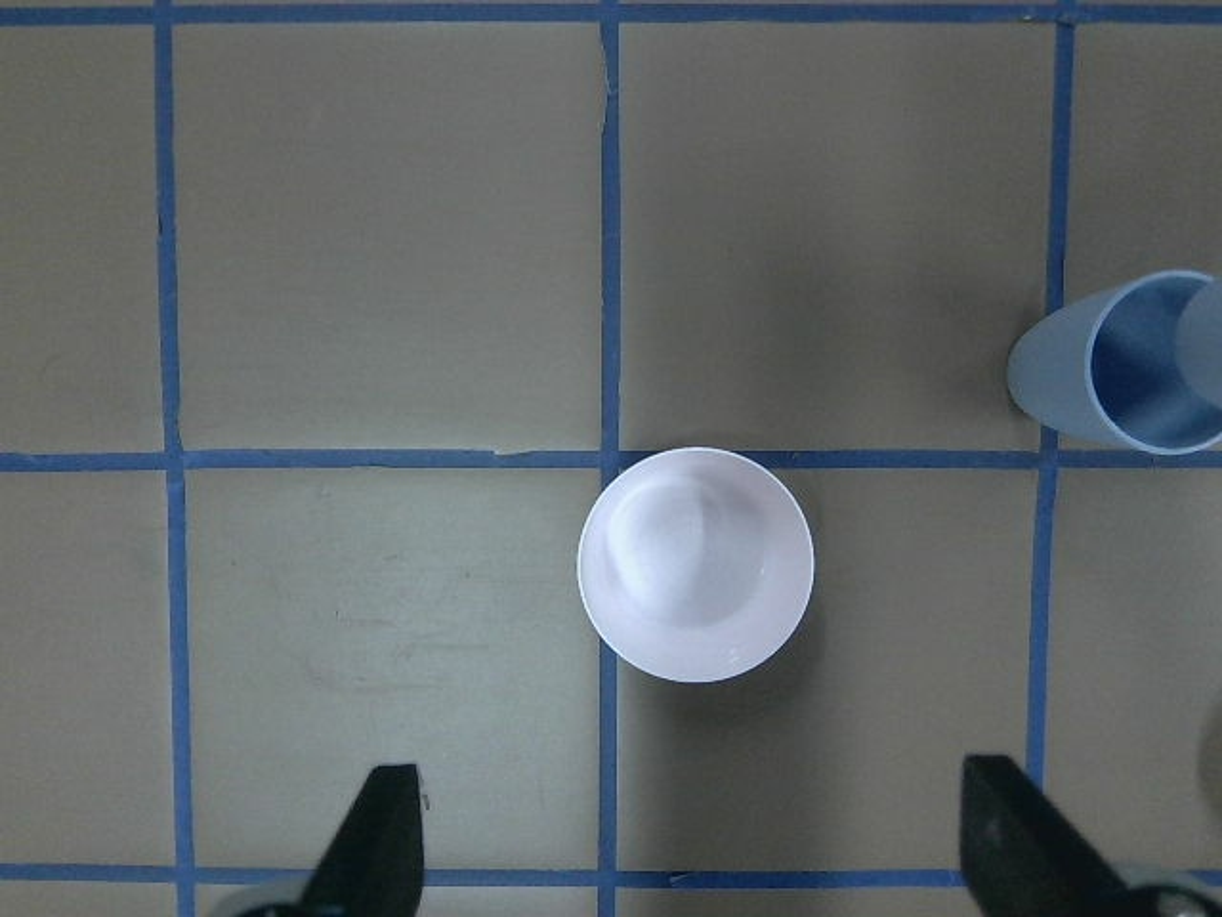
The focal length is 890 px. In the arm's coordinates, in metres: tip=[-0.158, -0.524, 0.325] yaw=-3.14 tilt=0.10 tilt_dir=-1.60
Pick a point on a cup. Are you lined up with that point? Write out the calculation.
Cup: pixel (1135, 342)
Going straight down, the gripper lands at: (642, 555)
Offset right in the picture ~ 0.251 m
Offset up in the picture ~ 0.109 m
Picture right, in the arm's axes = (cos(yaw), sin(yaw)) = (cos(-3.14), sin(-3.14)) = (-1.000, -0.002)
Picture up, in the arm's axes = (-sin(yaw), cos(yaw)) = (0.002, -1.000)
Move = offset right * picture right + offset up * picture up = 0.251 * (-1.000, -0.002) + 0.109 * (0.002, -1.000) = (-0.251, -0.110) m
Target = tip + move = (-0.158, -0.524) + (-0.251, -0.110) = (-0.409, -0.634) m
Distance to move = sqrt((-0.251)**2 + (-0.110)**2) = 0.274 m
Lined up (within 0.02 m)? 0.274 >= 0.02, so no
